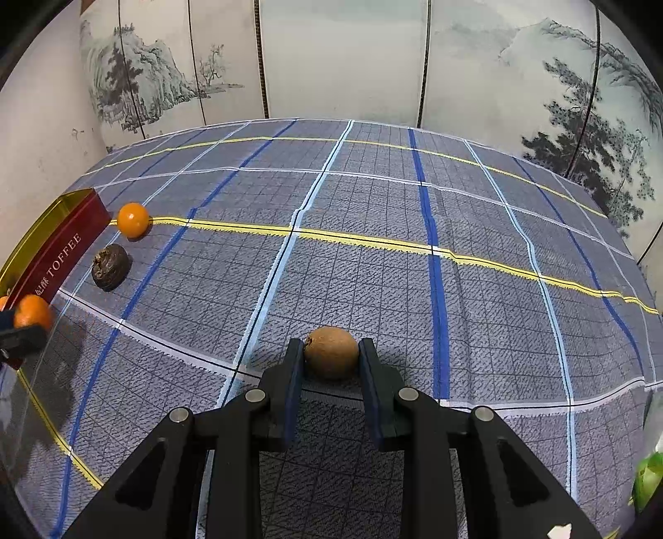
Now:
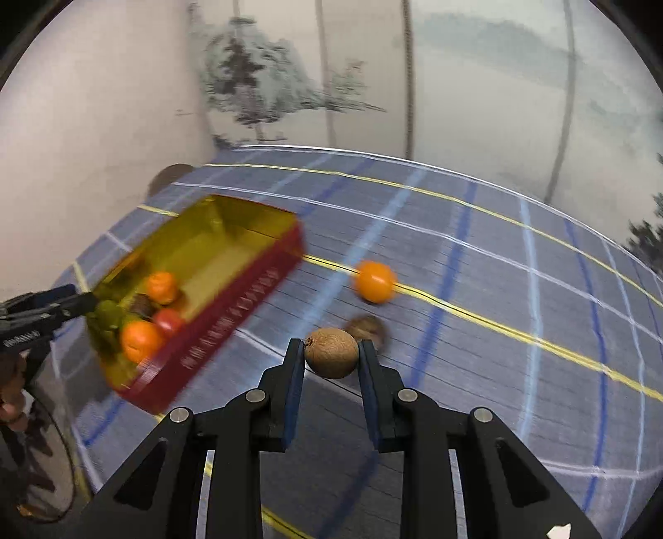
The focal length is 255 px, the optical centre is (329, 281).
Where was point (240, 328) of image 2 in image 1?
[60, 288]
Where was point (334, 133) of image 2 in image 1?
[205, 118]
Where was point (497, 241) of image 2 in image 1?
[287, 159]
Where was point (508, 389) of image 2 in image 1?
[235, 288]
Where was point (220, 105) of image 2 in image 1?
[108, 117]
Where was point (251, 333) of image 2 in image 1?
[63, 289]
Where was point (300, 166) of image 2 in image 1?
[143, 154]
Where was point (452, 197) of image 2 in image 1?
[259, 137]
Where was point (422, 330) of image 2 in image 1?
[162, 250]
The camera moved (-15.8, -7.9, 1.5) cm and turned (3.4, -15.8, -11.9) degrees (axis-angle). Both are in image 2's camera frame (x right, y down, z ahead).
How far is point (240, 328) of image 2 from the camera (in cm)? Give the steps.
Same point in image 1: (60, 288)
Lens distortion: too large to triangulate
Estimated depth ≈ 21.9 cm
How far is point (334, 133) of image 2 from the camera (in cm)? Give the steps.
Same point in image 1: (205, 118)
Lens distortion: too large to triangulate
Estimated depth ≈ 103.3 cm
